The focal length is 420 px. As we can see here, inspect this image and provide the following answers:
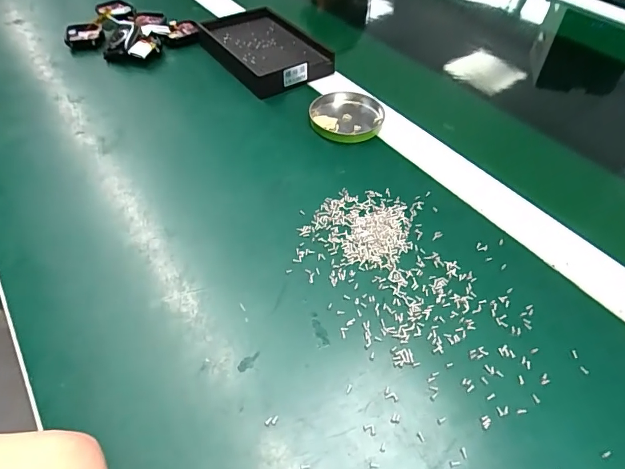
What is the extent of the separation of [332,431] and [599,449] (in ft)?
0.428

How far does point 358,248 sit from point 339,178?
73 mm

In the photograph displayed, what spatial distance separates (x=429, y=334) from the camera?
24.1 centimetres

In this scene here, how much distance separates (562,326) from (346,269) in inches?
5.21

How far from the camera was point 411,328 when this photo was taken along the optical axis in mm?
244

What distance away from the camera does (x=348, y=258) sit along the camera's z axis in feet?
0.904

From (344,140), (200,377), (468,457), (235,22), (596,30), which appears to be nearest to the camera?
(468,457)

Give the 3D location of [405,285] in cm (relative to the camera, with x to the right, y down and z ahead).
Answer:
(5.9, 3.2, 26.3)

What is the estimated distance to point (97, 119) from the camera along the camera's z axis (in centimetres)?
46.3

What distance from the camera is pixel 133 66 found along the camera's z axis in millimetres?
427

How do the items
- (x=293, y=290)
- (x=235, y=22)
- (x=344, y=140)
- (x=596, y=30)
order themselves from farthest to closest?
(x=596, y=30), (x=235, y=22), (x=344, y=140), (x=293, y=290)

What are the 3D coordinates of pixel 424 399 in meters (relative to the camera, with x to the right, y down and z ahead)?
(0.059, 0.086, 0.217)

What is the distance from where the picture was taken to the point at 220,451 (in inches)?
7.85

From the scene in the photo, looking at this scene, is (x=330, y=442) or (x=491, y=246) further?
(x=491, y=246)

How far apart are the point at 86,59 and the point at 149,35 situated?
73mm

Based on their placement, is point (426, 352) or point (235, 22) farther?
point (235, 22)

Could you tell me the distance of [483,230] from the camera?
0.297 meters

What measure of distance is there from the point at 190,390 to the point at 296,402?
0.057m

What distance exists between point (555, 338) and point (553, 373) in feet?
0.075

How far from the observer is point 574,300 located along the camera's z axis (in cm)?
26.0

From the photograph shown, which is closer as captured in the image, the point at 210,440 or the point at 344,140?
the point at 210,440

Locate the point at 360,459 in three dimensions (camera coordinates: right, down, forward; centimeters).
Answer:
(2.3, 10.8, 19.9)

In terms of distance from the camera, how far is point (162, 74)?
429mm
